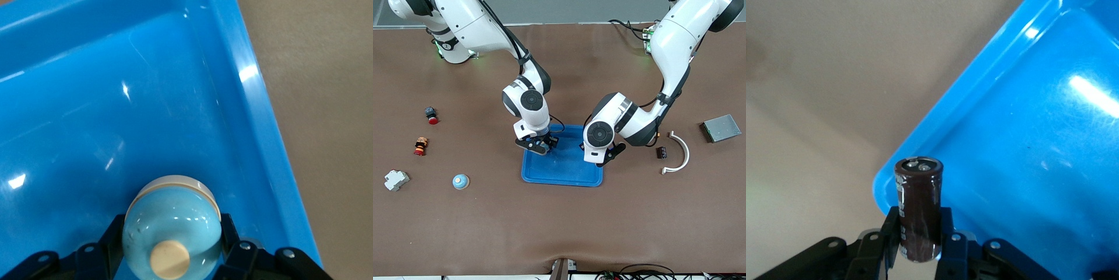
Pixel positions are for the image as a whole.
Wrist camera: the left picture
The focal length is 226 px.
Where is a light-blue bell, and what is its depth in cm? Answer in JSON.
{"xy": [172, 234], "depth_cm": 11.1}
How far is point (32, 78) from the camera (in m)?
0.162
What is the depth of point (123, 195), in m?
0.164
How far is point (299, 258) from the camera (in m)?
0.100
